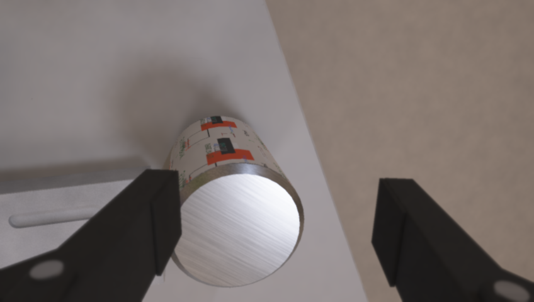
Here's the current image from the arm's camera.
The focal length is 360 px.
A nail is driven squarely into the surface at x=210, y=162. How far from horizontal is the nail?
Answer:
0 degrees.
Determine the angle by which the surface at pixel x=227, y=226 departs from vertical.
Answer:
90 degrees.
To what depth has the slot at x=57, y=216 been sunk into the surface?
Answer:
0.3 centimetres.
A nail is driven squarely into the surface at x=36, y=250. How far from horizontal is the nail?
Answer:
90 degrees.
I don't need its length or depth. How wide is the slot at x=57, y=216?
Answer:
1.1 centimetres.
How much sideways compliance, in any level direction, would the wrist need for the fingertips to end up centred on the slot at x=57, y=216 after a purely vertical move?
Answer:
13.9 centimetres.
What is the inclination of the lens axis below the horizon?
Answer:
67 degrees.
